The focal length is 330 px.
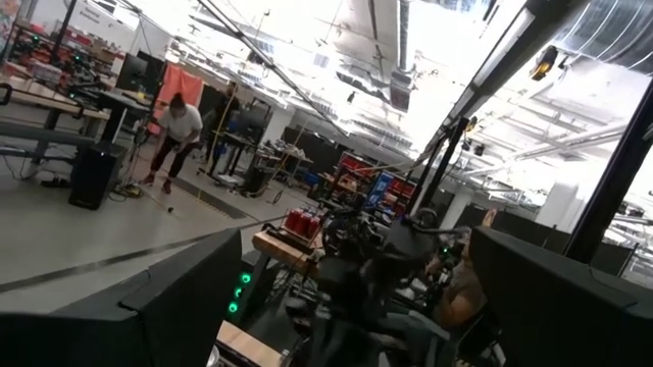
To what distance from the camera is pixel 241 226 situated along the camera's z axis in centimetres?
452.2

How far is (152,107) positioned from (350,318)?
15.751 ft

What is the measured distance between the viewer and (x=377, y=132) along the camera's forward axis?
5794 millimetres

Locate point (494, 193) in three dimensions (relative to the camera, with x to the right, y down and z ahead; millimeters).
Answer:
(2730, 115, 5422)

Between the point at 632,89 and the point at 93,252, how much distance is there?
5181 mm

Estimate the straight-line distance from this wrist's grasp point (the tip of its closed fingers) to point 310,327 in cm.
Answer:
34.4

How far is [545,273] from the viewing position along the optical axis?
7.5 cm

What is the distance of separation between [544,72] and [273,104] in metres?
4.184

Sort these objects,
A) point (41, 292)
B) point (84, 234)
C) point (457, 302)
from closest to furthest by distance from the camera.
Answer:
point (457, 302), point (41, 292), point (84, 234)

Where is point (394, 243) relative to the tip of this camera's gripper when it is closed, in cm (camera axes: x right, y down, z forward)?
(7.5, 5.5, 31.8)

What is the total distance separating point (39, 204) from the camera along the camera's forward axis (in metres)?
2.883

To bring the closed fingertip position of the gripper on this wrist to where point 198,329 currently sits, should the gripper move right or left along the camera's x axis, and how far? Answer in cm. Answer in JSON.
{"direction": "left", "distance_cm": 4.1}

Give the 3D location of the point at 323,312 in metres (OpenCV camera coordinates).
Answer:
(-0.006, 0.160, 0.417)

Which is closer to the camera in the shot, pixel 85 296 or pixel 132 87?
pixel 85 296

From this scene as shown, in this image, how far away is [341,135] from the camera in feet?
19.569

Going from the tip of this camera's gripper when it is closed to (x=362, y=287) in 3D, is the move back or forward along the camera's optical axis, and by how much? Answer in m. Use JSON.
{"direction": "forward", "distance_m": 0.307}

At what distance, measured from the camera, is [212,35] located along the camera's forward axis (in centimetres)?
565.8

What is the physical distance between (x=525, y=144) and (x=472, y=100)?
9.614 ft

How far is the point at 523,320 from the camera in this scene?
82 mm

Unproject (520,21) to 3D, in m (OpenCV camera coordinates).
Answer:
(0.950, -0.812, 1.616)

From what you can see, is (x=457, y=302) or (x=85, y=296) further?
(x=85, y=296)

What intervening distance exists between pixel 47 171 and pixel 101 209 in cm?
80.5

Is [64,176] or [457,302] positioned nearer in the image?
[457,302]

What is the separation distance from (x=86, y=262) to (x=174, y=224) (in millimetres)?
1351

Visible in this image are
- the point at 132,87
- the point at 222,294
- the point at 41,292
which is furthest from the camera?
the point at 132,87

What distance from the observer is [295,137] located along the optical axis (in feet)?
19.914

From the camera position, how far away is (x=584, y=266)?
0.075m
